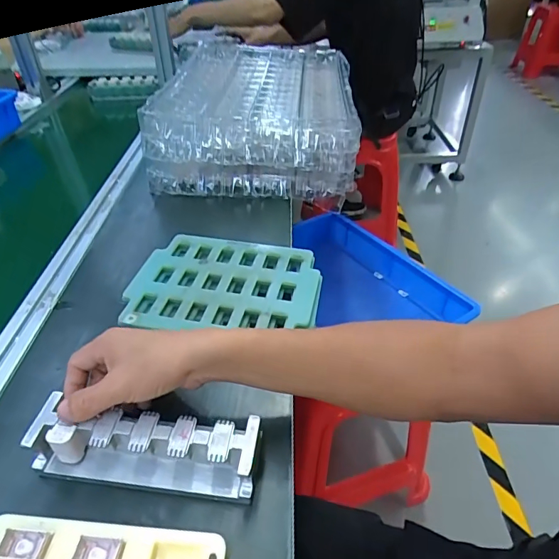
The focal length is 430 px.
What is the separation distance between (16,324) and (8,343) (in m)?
0.03

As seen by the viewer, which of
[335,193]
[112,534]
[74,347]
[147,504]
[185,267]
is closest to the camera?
[112,534]

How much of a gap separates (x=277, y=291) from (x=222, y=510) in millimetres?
261

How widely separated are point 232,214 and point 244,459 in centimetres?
50.1

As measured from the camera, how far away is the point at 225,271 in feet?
1.83

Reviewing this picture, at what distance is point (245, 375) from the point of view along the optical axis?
0.37 metres

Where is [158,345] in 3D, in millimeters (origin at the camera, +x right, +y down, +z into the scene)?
(-98, 54, 352)

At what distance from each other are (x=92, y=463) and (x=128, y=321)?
16.4cm

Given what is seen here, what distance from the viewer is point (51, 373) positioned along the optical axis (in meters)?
0.46

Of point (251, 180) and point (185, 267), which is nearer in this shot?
point (185, 267)

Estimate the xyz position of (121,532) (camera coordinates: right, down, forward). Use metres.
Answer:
(-0.117, 0.186, 0.318)

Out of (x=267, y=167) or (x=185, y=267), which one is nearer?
(x=185, y=267)

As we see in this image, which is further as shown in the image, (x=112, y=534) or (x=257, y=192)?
(x=257, y=192)

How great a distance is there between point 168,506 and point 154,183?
1.812ft

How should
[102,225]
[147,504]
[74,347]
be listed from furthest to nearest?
[102,225]
[74,347]
[147,504]

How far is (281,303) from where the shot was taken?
20.00 inches

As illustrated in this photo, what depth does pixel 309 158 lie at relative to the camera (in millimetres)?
698

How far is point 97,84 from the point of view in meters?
1.20

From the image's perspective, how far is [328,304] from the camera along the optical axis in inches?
35.93

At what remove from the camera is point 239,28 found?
56.18 inches

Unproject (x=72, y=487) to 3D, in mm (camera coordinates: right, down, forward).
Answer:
(-178, 179, 372)

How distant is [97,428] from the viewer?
35.9 cm

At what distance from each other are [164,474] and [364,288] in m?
0.67
